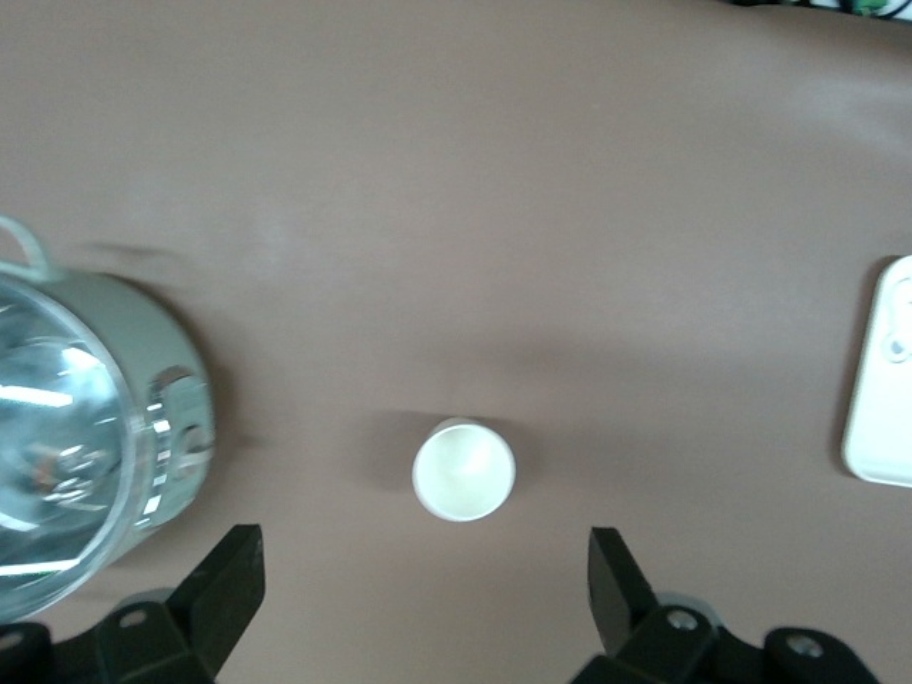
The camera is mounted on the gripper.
Measured from the fingertips, the cup at column 463, row 470 is 11 in away.
